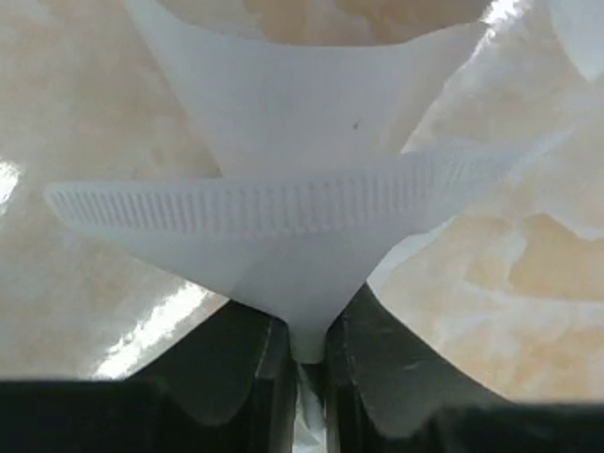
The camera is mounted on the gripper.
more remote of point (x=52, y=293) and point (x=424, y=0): point (x=52, y=293)
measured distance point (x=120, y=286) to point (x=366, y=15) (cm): 10.5
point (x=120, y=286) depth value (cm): 20.1
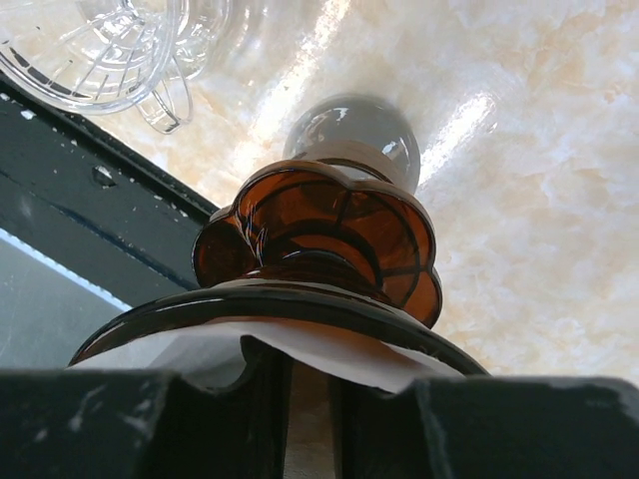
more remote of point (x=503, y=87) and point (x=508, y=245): point (x=508, y=245)
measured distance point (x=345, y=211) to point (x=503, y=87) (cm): 16.2
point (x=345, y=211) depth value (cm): 13.3
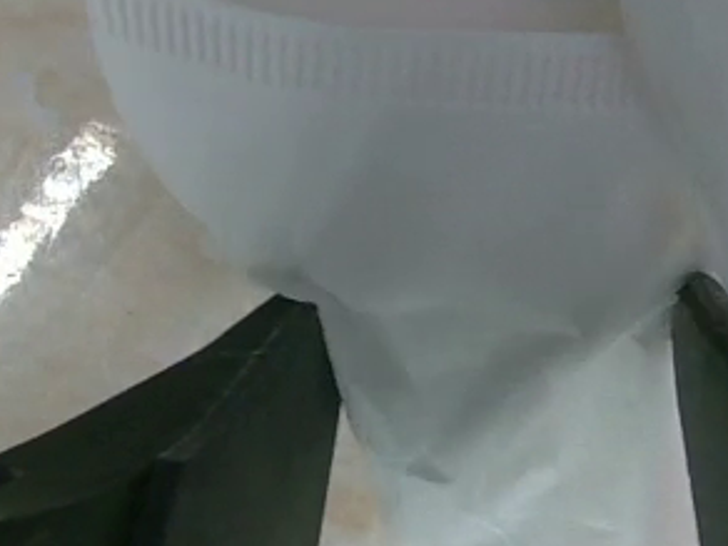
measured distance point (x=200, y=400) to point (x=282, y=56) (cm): 4.6
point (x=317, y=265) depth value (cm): 14.0
